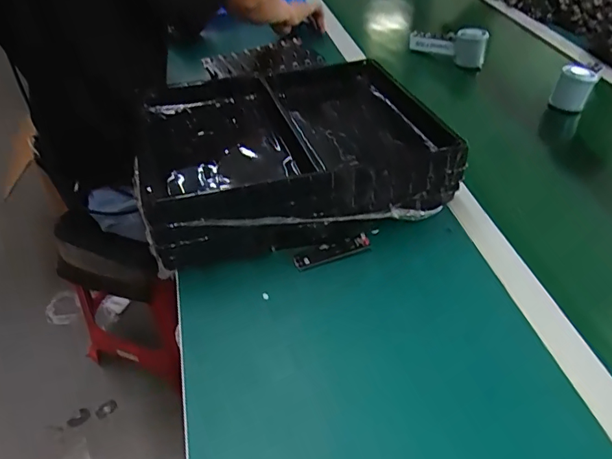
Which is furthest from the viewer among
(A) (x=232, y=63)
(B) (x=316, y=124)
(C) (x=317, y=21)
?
(C) (x=317, y=21)

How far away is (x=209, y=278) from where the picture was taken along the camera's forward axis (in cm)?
54.0

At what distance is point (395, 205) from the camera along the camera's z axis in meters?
0.577

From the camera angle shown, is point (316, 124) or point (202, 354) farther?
point (316, 124)

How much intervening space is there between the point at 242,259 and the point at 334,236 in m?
0.111

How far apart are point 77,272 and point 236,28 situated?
2.044 ft

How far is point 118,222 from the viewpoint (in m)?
0.958

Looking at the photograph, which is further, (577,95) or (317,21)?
(317,21)

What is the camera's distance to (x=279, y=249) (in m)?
0.575

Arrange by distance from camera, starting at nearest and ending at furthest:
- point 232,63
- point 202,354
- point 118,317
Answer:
1. point 202,354
2. point 232,63
3. point 118,317

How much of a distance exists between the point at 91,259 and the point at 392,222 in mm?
703

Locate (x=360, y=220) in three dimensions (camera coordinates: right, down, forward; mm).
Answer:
(64, -11, 572)

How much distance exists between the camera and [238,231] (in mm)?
528

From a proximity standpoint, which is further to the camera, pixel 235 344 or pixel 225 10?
pixel 225 10

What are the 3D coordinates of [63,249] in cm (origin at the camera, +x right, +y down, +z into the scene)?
(-53.1, 4.3, 106.0)

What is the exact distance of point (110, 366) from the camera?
123.9 centimetres

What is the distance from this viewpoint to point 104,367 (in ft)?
4.083

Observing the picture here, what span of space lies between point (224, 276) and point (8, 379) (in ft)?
3.987

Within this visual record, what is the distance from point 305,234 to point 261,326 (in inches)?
4.79

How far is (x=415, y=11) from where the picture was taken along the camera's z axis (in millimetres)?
1689

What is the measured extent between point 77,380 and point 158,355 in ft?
0.965

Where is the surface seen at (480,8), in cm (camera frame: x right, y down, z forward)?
(62.4, -78.8, 172.7)

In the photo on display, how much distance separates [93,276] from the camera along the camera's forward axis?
1043 mm
